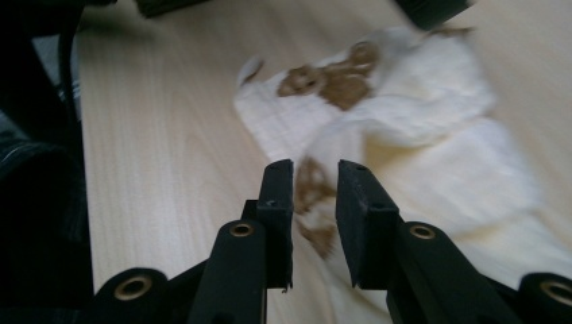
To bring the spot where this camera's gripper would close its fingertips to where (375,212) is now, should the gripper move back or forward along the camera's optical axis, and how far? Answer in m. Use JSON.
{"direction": "back", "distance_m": 0.041}

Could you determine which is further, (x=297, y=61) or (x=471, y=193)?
(x=297, y=61)

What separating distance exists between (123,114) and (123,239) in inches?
3.72

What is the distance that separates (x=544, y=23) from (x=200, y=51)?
0.260 m

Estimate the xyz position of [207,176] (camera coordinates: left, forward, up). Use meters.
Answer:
(0.047, 0.177, -0.009)

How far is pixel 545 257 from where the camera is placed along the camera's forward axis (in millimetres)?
138

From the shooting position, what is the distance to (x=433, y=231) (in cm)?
6.8

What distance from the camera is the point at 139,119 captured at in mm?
205

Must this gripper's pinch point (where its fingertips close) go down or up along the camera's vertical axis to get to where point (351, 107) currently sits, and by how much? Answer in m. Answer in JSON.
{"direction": "up", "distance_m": 0.042}

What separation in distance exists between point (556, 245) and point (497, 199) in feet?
0.101

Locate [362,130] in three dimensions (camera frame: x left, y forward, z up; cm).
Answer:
(-4.5, 17.2, 1.9)

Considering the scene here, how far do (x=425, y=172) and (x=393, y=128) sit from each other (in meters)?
0.032

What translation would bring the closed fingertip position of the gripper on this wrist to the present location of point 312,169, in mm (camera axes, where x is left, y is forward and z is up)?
(-5, 45, 2)

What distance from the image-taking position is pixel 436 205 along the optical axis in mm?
155

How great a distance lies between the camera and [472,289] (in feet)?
0.167

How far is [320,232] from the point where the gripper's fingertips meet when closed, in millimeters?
48

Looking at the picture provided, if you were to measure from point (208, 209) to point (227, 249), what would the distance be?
0.109 meters

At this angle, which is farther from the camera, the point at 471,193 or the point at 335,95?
the point at 335,95

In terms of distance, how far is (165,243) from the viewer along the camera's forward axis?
0.520 feet

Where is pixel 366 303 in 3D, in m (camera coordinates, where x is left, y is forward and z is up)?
(-0.037, 0.135, -0.065)

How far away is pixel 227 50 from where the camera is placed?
233mm

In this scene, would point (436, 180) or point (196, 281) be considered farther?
point (436, 180)

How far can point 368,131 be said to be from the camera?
173mm

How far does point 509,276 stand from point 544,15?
8.15 inches

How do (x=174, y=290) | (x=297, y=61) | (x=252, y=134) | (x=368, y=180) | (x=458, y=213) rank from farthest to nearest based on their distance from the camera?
(x=297, y=61), (x=252, y=134), (x=458, y=213), (x=368, y=180), (x=174, y=290)

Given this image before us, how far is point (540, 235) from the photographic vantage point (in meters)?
0.143

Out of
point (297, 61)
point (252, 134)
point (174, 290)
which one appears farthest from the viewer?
point (297, 61)
